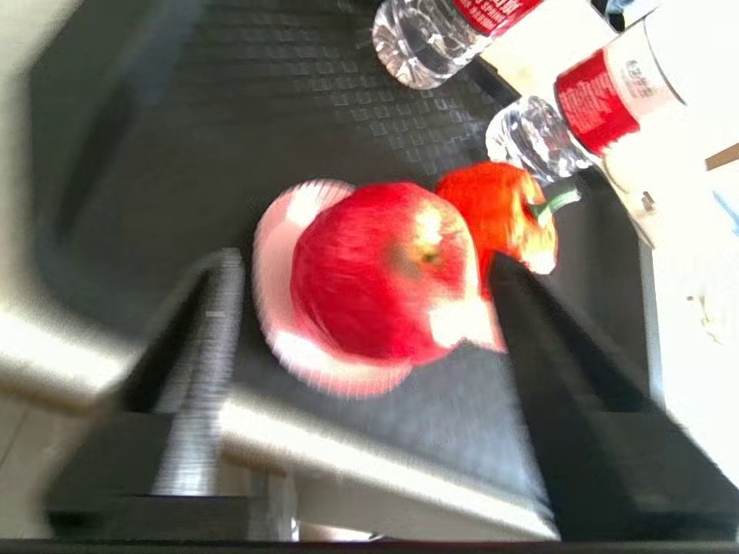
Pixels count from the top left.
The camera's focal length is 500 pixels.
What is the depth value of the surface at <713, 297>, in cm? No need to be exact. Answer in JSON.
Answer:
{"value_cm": 59}
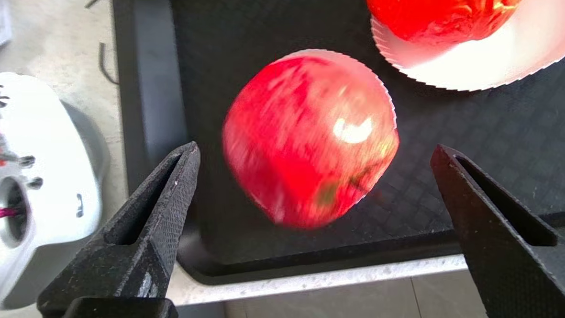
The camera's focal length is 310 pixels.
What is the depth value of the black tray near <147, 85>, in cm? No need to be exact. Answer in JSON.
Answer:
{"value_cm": 24}
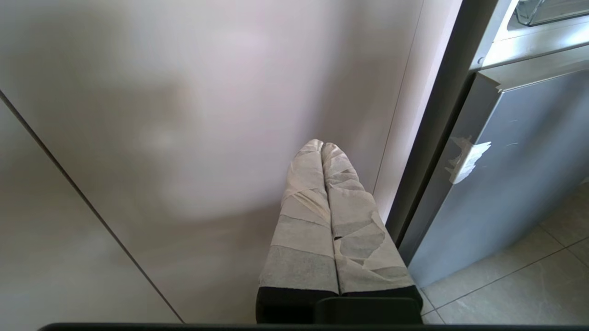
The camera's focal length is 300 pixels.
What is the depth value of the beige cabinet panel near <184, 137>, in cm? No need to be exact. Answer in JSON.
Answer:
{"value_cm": 37}
